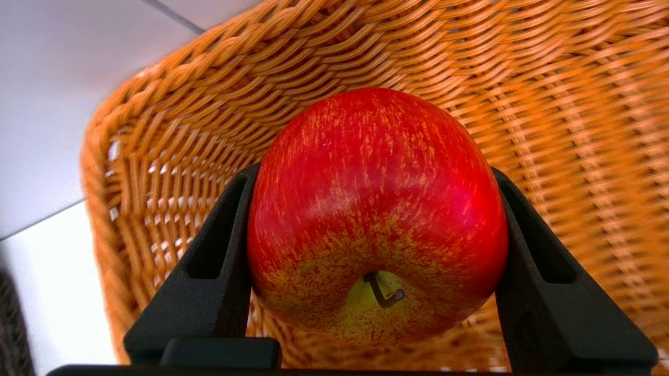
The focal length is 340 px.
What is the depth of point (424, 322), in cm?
9.4
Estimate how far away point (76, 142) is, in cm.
18.9
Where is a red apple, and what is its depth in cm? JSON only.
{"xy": [377, 207], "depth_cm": 7.1}
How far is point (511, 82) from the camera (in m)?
0.16
